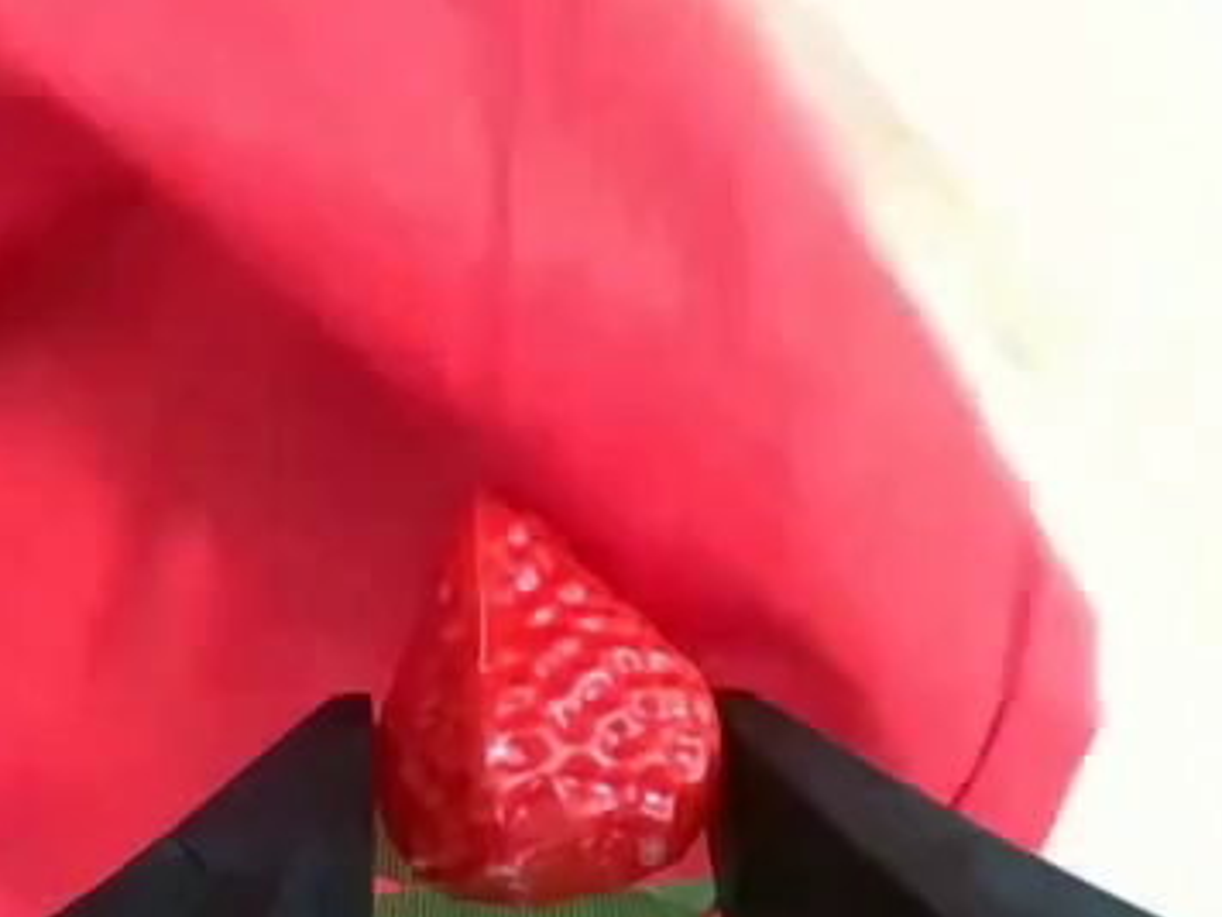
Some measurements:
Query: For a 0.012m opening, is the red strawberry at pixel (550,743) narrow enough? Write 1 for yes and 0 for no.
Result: 0
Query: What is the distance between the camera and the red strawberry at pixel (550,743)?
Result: 87mm
